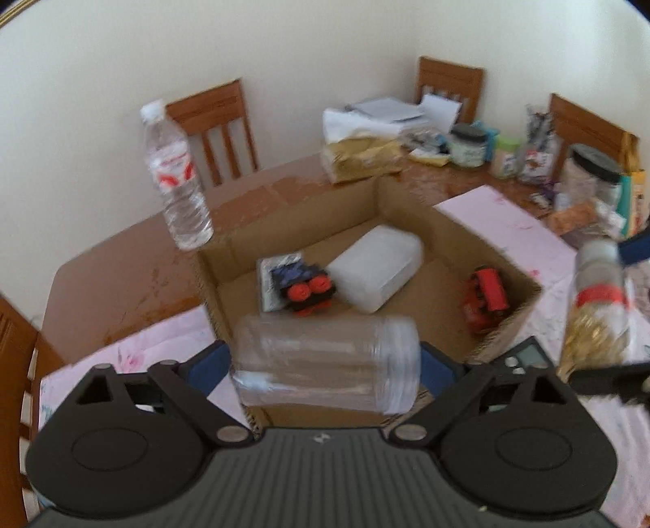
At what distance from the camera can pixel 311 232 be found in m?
0.37

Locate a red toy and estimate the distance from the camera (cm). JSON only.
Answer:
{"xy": [486, 296], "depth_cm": 23.3}

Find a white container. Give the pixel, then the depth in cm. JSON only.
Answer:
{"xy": [376, 274], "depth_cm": 27.2}

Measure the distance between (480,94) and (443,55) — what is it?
281 mm

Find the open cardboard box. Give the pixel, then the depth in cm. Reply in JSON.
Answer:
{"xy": [512, 325], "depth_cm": 19.9}

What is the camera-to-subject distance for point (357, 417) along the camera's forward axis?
22.0cm

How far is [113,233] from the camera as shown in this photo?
103.6cm

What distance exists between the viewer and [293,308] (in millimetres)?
278

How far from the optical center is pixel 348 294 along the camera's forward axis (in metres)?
0.29

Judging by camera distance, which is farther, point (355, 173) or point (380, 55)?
point (380, 55)

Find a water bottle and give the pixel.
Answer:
(177,178)

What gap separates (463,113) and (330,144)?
991 millimetres

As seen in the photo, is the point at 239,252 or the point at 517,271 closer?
the point at 517,271

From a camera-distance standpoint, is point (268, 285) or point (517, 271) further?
point (268, 285)

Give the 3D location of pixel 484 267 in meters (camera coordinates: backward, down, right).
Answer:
(-0.267, -0.006, 0.160)

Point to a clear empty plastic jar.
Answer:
(325, 361)

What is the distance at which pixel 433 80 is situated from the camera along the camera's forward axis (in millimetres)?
1174

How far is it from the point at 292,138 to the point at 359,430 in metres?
1.33

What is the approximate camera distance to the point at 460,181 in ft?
1.61

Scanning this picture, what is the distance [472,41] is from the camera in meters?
0.90

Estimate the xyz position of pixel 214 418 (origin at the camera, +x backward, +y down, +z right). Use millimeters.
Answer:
(-65, 35, -26)

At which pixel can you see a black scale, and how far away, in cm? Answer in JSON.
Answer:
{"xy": [523, 355], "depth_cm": 23.9}

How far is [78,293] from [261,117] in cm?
99.7
